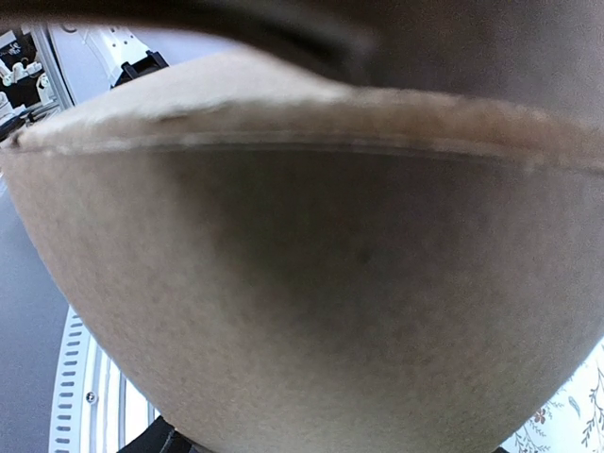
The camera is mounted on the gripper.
Estimate the depth separation of pixel (27, 247) relative to pixel (141, 397). I need it in m. 0.143
Checking: how far is pixel (109, 374) from pixel (130, 394) in m? 0.032
Could you tell me how far apart pixel (379, 372) and pixel (92, 41) really are in m? 0.535
Would pixel (130, 394) be farther from the viewpoint than pixel (92, 41)? no
If I'm looking through this camera, how far away is pixel (109, 374) in m? 0.230
When you look at this photo, can you tell me which of the two, pixel (379, 372) or pixel (109, 75), is positioned farther away from the camera that took it? pixel (109, 75)
